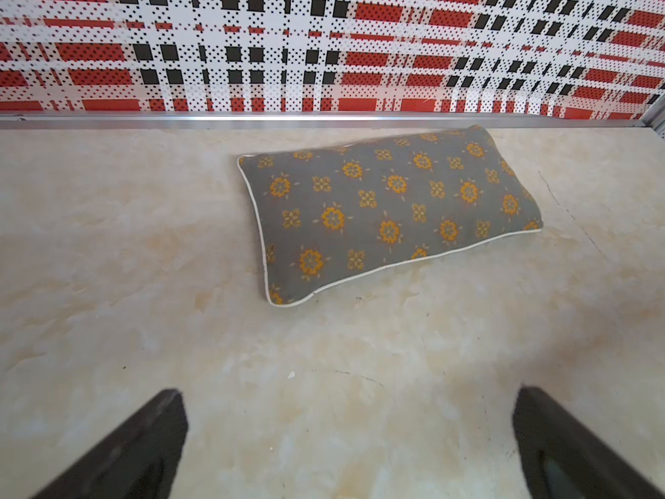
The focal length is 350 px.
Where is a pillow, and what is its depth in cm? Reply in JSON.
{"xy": [365, 206], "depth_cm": 37.0}
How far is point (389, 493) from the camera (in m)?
0.282
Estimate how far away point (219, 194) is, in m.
0.413
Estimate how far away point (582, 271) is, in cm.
45.8
